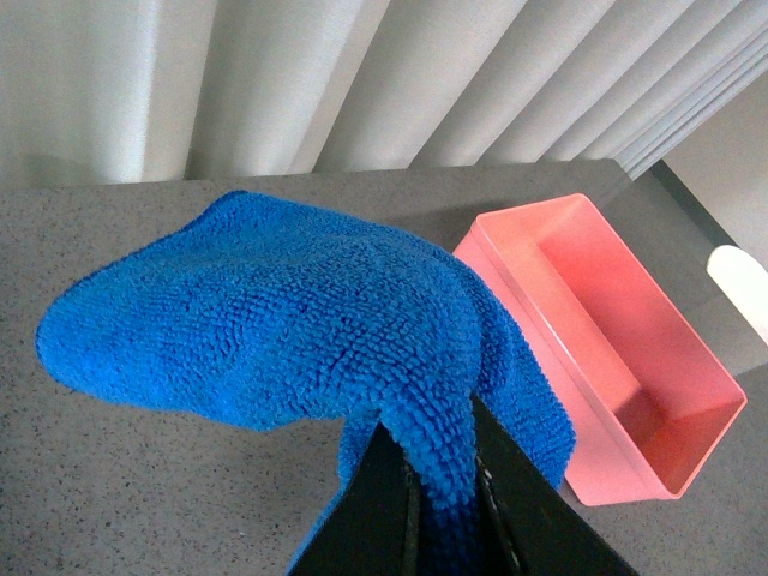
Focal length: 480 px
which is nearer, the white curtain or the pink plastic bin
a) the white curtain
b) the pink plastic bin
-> a)
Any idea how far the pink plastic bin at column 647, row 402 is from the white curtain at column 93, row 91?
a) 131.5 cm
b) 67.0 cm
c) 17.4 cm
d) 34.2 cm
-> b)
